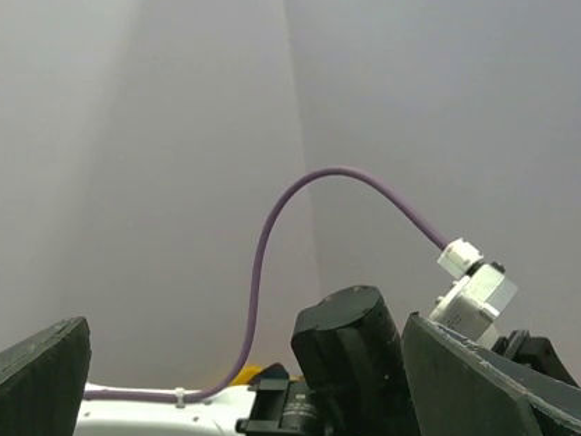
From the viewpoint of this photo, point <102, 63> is 85.7 cm away.
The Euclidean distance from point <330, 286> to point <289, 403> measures 80.8 cm.
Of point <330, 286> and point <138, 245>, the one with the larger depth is point <330, 286>.
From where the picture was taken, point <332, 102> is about 104.5 cm away.
